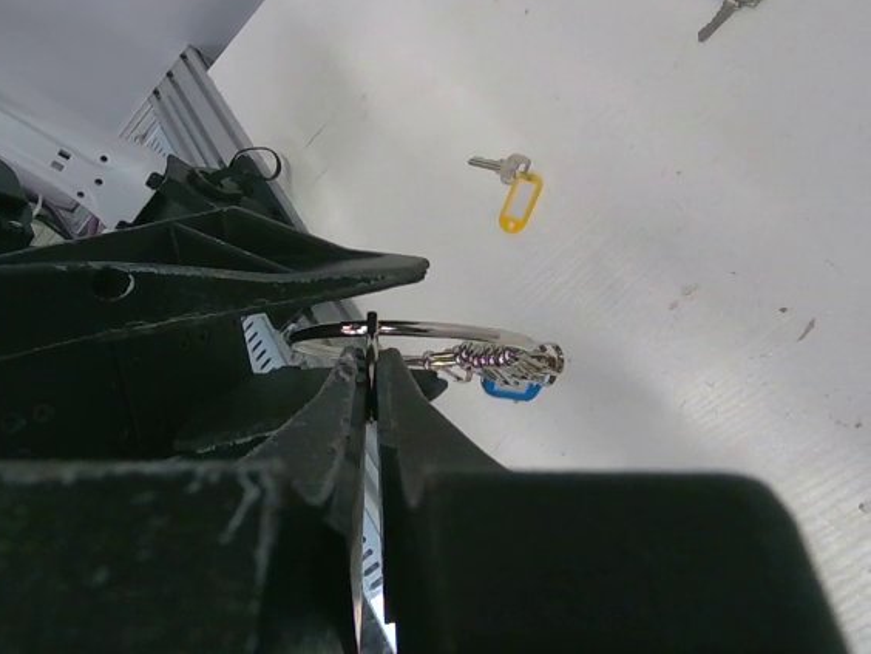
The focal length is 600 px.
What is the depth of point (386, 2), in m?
0.585
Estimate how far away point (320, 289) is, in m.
0.157
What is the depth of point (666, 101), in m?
0.422
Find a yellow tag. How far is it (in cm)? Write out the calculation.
Location: (519, 206)
Endpoints: (507, 232), (532, 174)
Span in pixels = √((532 - 507)² + (232 - 174)²) = 63 px
Actual span ≈ 4.9 cm
Depth = focal length · actual span / span in pixels = 600 · 4.9 / 63 = 46.7 cm
